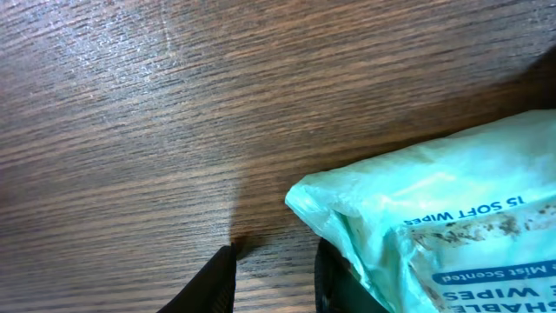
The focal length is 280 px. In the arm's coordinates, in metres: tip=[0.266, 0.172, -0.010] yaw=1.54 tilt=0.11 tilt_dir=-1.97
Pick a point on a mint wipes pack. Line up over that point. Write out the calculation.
Mint wipes pack: pixel (435, 212)
Spot straight below the gripper: (275, 253)
Gap right in the image ≈ 0.041 m
Gap up in the image ≈ 0.029 m
Image right, in the arm's axes = (cos(yaw), sin(yaw)) = (cos(1.54), sin(1.54)) = (0.031, 1.000)
Image up, in the arm's axes = (-sin(yaw), cos(yaw)) = (-1.000, 0.031)
Move = gap right × image right + gap up × image up = 0.041 × (0.031, 1.000) + 0.029 × (-1.000, 0.031) = (-0.028, 0.042) m
New position = tip + move = (0.266, 0.172) + (-0.028, 0.042) = (0.238, 0.214) m
Distance to move = √((-0.028)² + 0.042²) = 0.050 m
Already lined up (within 0.02 m)? 0.050 ≥ 0.02, so no
